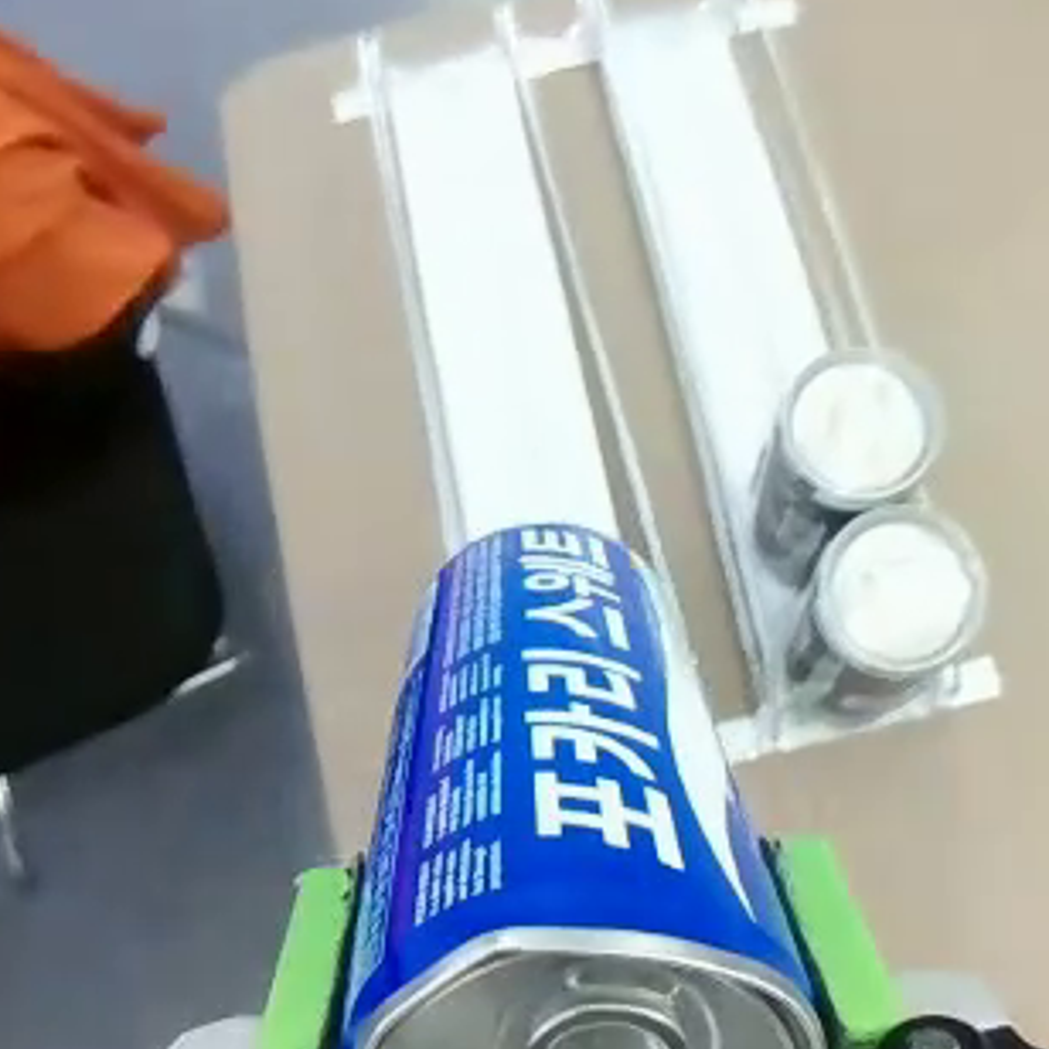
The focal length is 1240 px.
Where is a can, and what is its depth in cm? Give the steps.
Location: (856, 430)
Endpoints: (787, 396), (874, 505)
Size in the image = √((874 − 787)² + (505 − 396)²) = 139 px
Actual size ≈ 4.7 cm
Distance = focal length × actual size / size in the image = 1240 × 4.7 / 139 = 41.9 cm
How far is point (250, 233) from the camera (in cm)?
62.1
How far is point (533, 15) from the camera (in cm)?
63.4
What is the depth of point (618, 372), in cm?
57.4
